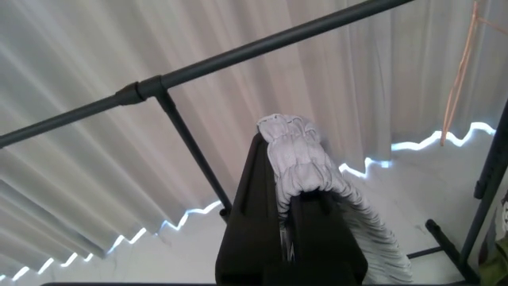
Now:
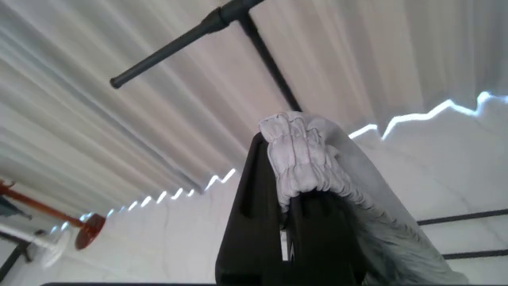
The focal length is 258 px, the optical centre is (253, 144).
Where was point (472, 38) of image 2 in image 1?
[357, 116]
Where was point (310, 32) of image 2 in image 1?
[230, 98]
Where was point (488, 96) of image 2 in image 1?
[371, 161]
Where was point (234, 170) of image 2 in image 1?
[145, 229]
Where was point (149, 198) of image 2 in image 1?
[26, 268]
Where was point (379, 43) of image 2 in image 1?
[289, 112]
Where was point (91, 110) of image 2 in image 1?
out of view
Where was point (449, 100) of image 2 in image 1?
[345, 163]
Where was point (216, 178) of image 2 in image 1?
[122, 239]
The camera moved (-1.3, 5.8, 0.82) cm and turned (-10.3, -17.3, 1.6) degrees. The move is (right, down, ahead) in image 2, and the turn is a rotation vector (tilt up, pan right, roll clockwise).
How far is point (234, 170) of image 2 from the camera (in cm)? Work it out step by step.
Same point in image 1: (145, 229)
Lens distortion: small
Corrected for the turn = (145, 229) rotated by (10.3, 17.3, -1.6) degrees = (233, 177)
Disparity in y = 177 − 170 = 7 px, too small to triangulate
Estimated depth ≈ 187.7 cm
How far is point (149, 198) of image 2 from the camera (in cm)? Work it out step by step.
Same point in image 1: (26, 268)
Lens distortion: small
Corrected for the turn = (26, 268) rotated by (10.3, 17.3, -1.6) degrees = (148, 203)
Disparity in y = 203 − 198 = 5 px, too small to triangulate
Estimated depth ≈ 227.3 cm
